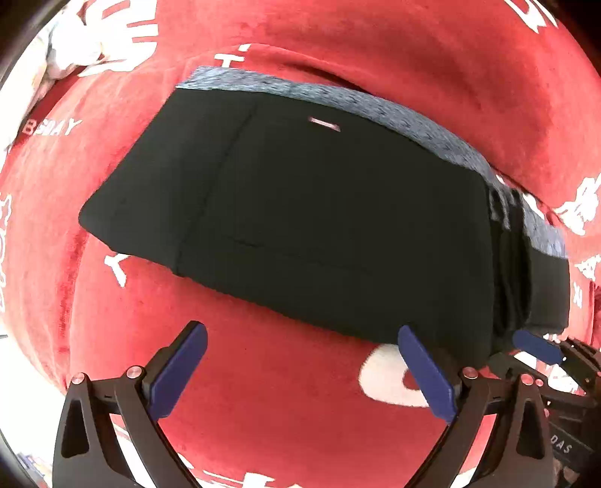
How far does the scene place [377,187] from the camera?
0.706ft

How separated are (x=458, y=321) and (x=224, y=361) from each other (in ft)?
0.78

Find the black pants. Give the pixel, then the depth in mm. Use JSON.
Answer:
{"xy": [300, 225], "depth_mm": 200}

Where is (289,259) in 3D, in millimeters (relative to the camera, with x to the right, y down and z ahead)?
(-10, 5, 193)

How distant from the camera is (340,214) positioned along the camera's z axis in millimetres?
205

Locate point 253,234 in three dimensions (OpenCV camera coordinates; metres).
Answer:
(-0.041, -0.016, 0.194)

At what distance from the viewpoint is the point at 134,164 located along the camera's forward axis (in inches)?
7.87

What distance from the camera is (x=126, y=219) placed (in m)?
0.18

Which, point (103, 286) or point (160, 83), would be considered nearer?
point (103, 286)

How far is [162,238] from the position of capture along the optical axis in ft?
0.61

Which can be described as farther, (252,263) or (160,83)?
(160,83)

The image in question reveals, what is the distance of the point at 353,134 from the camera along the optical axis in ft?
0.73

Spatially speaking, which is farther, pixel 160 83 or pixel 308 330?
pixel 160 83

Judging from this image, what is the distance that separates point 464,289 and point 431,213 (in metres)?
0.09

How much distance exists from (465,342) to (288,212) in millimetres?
223

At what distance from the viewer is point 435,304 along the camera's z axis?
0.637ft

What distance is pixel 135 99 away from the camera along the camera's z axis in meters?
0.28

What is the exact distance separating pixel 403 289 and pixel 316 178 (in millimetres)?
131

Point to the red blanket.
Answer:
[413, 56]
